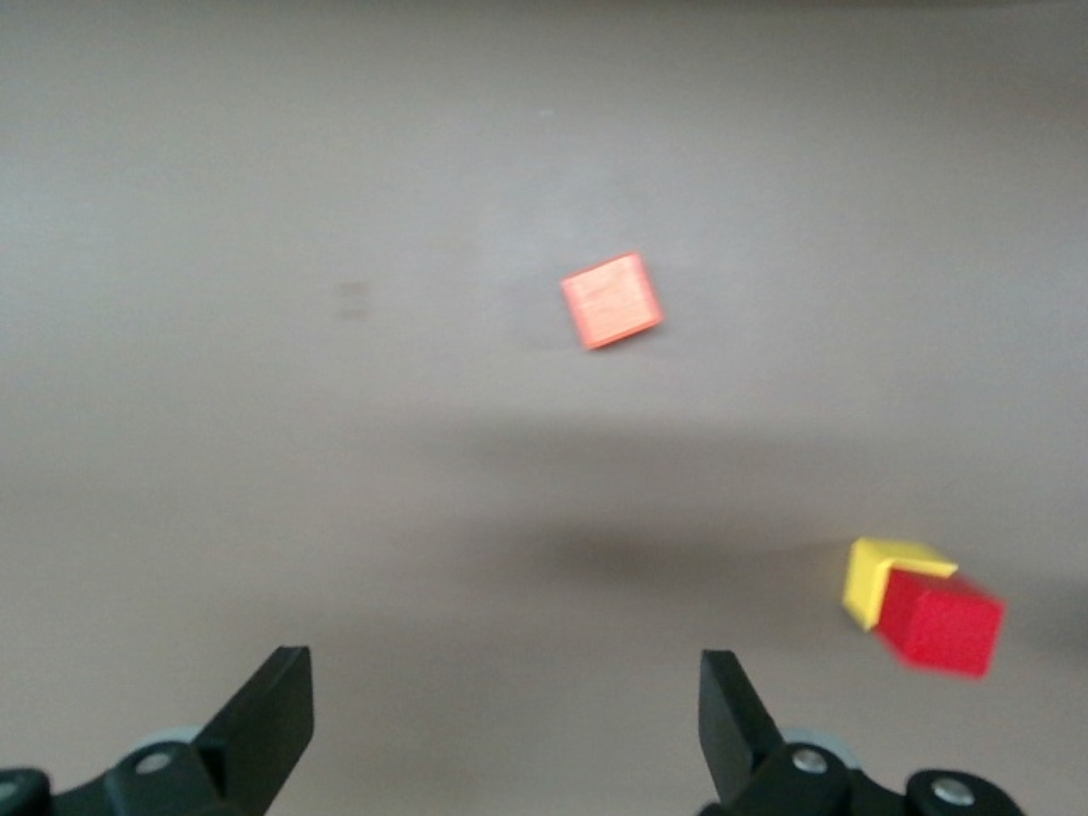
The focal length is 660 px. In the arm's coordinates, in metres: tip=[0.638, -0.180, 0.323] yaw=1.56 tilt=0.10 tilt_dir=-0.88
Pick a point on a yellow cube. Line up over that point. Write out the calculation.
Yellow cube: at (874, 556)
Going straight down, the gripper lands at: (569, 432)
Gap right in the picture ≈ 0.211 m
Gap up in the picture ≈ -0.083 m
Picture right, in the arm's axes = (cos(yaw), sin(yaw)) = (cos(1.56), sin(1.56)) = (0.011, 1.000)
Picture up, in the arm's axes = (-sin(yaw), cos(yaw)) = (-1.000, 0.011)
Move = gap right · picture right + gap up · picture up = 0.211 · (0.011, 1.000) + (-0.083) · (-1.000, 0.011) = (0.085, 0.210) m
Goal = tip + move = (0.638, -0.180) + (0.085, 0.210) = (0.723, 0.030) m
Distance to move = √(0.085² + 0.210²) = 0.227 m
Lined up before moving (within 0.02 m)? 0.227 ≥ 0.02, so no
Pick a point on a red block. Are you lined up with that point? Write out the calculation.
Red block: at (939, 621)
Going straight down, the gripper lands at: (569, 432)
Gap right in the picture ≈ 0.220 m
Gap up in the picture ≈ -0.095 m
Picture right, in the arm's axes = (cos(yaw), sin(yaw)) = (cos(1.56), sin(1.56)) = (0.011, 1.000)
Picture up, in the arm's axes = (-sin(yaw), cos(yaw)) = (-1.000, 0.011)
Move = gap right · picture right + gap up · picture up = 0.220 · (0.011, 1.000) + (-0.095) · (-1.000, 0.011) = (0.097, 0.219) m
Goal = tip + move = (0.638, -0.180) + (0.097, 0.219) = (0.735, 0.039) m
Distance to move = √(0.097² + 0.219²) = 0.240 m
Lined up (within 0.02 m)? 0.240 ≥ 0.02, so no
